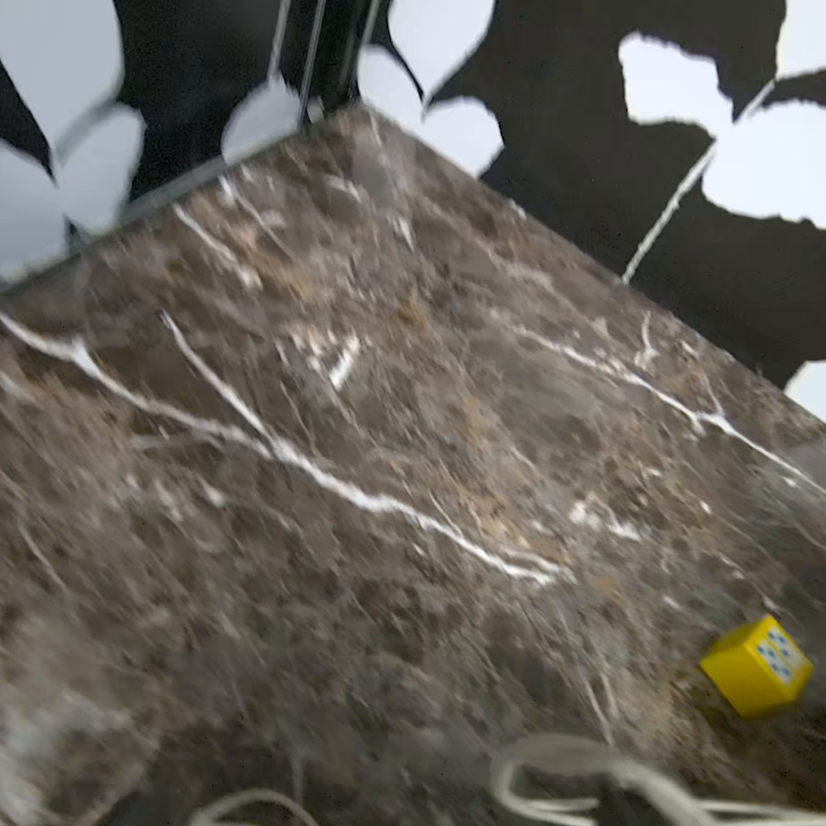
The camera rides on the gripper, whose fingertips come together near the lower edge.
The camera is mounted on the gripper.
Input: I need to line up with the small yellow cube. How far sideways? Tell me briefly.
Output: Best guess: 6.8 inches right.
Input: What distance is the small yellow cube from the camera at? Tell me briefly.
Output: Estimated at 10.2 inches.
